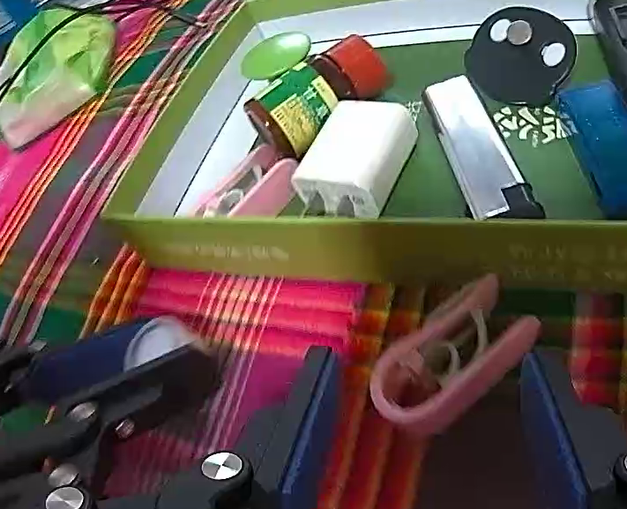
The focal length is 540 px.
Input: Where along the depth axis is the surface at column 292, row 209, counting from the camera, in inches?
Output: Its depth is about 8.2 in.
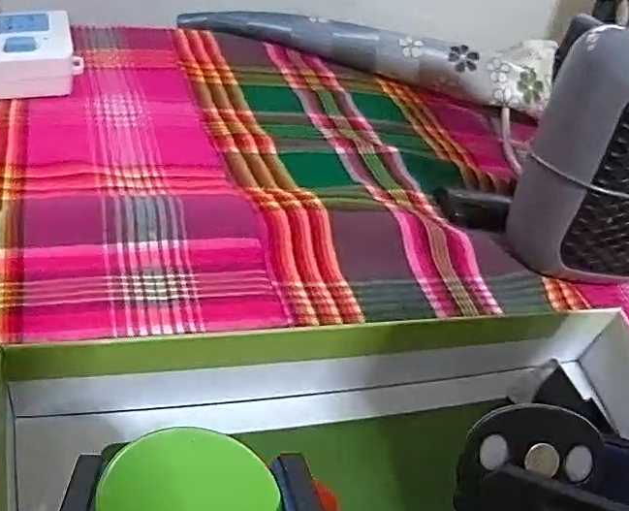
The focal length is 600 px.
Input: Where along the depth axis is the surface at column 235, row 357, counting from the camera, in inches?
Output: Its depth is about 6.6 in.
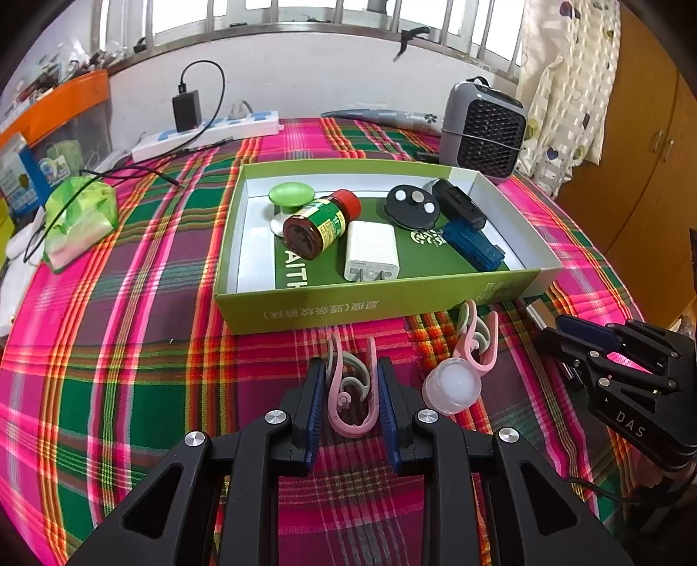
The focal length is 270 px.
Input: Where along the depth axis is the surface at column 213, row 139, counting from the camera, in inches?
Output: Its depth is about 12.6 in.
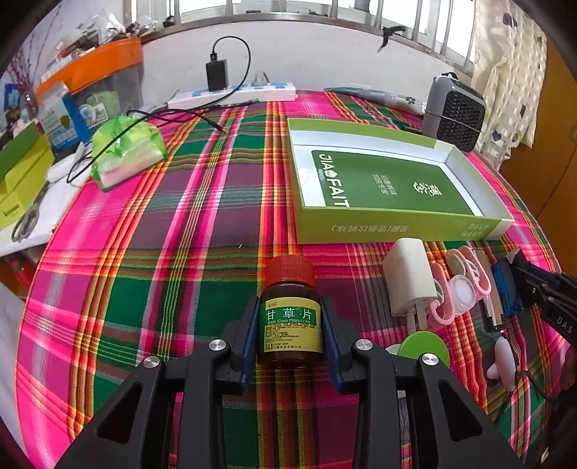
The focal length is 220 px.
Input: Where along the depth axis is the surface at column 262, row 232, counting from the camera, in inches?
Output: Its depth is about 6.3 in.
